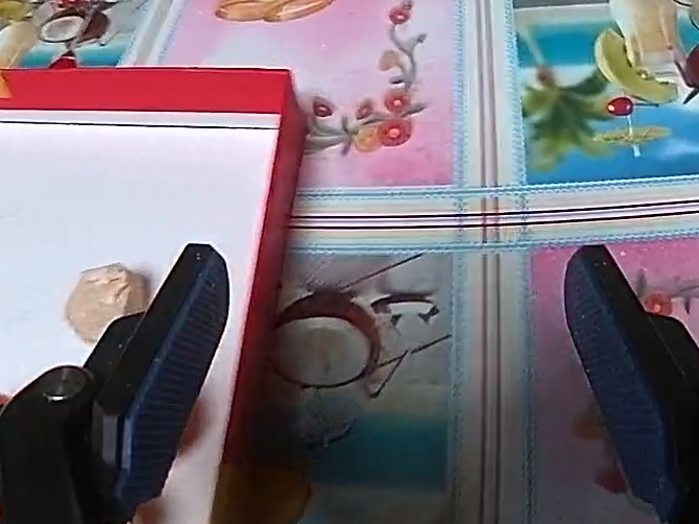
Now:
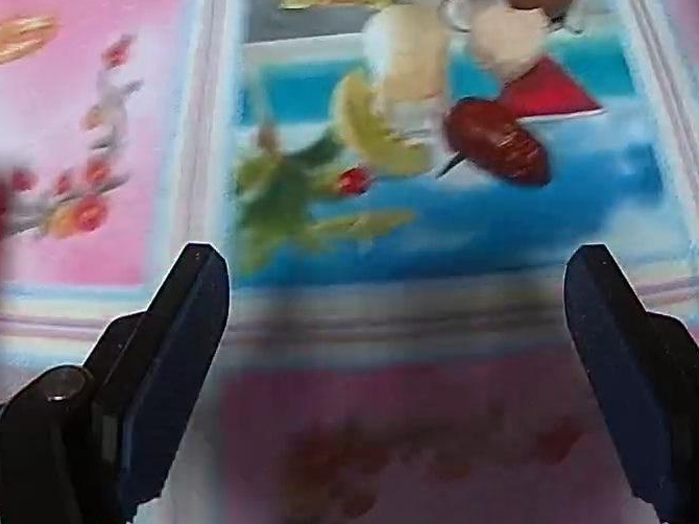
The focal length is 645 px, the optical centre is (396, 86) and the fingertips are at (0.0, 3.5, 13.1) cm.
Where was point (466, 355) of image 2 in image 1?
out of view
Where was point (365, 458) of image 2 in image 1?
[654, 305]
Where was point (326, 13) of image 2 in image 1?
out of view
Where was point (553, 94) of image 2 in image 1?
out of view
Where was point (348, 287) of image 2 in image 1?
[627, 181]
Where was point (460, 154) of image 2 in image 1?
[696, 89]
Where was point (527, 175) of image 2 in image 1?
out of view
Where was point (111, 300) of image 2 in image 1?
[429, 196]
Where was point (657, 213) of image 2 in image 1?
out of view
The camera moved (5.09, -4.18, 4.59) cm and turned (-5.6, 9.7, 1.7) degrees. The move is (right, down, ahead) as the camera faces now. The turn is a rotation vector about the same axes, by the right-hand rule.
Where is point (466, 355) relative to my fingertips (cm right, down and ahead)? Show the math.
Match in image 1: out of view, so can't triangulate
Depth by eye: about 14.4 cm
Right of the camera: about 1.7 cm
Down from the camera: about 6.4 cm
Offset = (right, down, depth) - fingertips = (1.7, 6.4, 14.4) - (0.0, 3.5, 13.1) = (1.7, 2.9, 1.3) cm
If I closed now, would that point be between the fingertips? no
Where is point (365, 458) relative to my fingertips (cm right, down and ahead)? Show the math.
Match in image 1: (654, 305)
Lens distortion: too large to triangulate
Depth by eye: about 12.9 cm
Right of the camera: about -0.7 cm
Down from the camera: about 8.4 cm
Offset = (right, down, depth) - fingertips = (-0.7, 8.4, 12.9) - (0.0, 3.5, 13.1) = (-0.7, 4.9, -0.2) cm
If I closed now, would that point be between the fingertips? no
